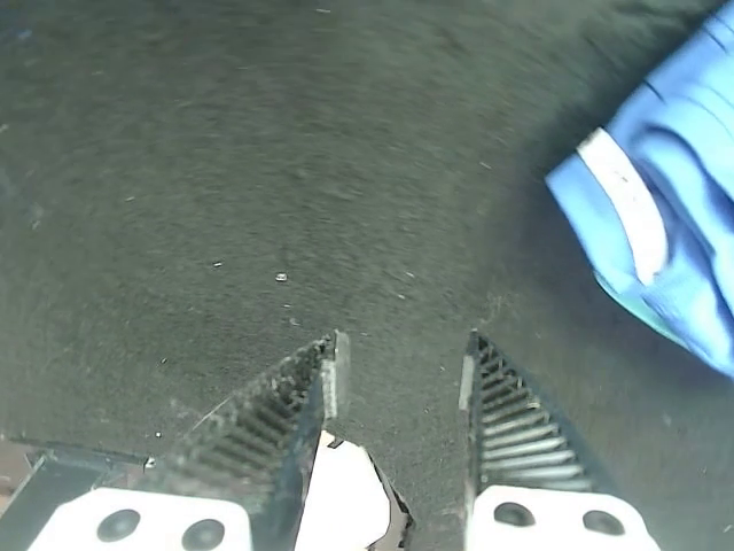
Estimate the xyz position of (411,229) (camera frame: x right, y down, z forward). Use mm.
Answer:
(21, -17, 220)

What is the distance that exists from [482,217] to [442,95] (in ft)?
0.172

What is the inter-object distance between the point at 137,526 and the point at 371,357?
0.179m

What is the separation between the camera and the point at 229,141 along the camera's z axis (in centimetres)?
20.8

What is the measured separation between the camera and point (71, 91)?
0.202 meters

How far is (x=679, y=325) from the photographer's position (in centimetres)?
18.7

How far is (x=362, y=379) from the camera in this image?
255 mm

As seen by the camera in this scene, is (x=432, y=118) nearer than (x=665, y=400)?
Yes

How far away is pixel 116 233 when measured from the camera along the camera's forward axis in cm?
22.8

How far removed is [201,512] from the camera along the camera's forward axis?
2.94 inches

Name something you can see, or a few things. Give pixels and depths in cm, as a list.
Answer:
- table [288, 150]: 20.8 cm
- blue shirt [677, 230]: 17.3 cm

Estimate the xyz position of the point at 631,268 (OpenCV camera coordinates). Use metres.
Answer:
(0.093, -0.001, 0.181)

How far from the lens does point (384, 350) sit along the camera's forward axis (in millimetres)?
248

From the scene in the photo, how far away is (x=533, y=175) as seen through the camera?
208mm

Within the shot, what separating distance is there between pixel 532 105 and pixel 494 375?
0.125 meters

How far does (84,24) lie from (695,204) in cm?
21.9

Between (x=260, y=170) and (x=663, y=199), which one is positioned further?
(x=260, y=170)
